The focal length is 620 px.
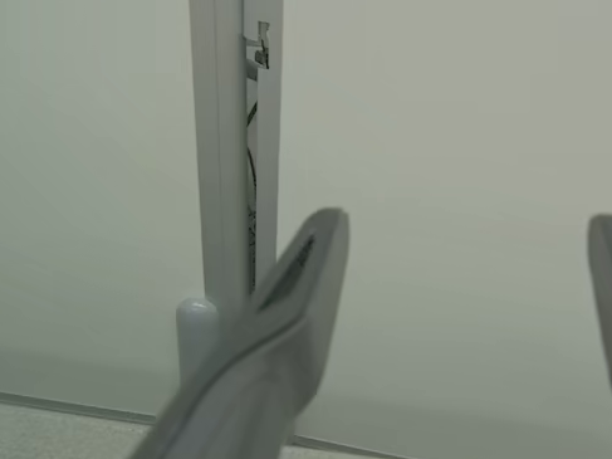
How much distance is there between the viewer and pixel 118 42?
19.39 inches

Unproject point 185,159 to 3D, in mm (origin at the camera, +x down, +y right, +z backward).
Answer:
(-58, -93, -533)

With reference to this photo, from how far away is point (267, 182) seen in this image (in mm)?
522

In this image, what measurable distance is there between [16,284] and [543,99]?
0.495 metres

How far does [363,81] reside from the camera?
458mm

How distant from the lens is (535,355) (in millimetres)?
548

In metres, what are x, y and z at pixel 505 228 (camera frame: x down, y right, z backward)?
(-0.001, 0.162, -0.490)

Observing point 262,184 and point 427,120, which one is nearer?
point 427,120

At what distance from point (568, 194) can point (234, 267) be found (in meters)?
0.298

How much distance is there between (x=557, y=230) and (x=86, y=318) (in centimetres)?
43.8

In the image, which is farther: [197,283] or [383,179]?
[197,283]

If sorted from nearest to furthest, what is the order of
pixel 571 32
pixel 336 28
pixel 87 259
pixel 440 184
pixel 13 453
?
pixel 13 453 → pixel 571 32 → pixel 336 28 → pixel 440 184 → pixel 87 259

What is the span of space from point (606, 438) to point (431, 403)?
7.22 inches

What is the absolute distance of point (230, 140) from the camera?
515 millimetres

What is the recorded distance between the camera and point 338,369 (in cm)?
60.8

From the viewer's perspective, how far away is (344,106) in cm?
47.2

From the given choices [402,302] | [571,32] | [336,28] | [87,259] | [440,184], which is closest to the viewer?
[571,32]

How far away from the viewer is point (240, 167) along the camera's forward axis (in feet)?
1.725

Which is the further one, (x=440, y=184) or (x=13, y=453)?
(x=440, y=184)

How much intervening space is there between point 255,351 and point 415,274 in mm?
464

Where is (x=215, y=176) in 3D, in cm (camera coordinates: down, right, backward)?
(-4.4, -7.1, -53.8)

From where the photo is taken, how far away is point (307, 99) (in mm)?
477

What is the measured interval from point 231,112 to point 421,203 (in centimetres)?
16.3
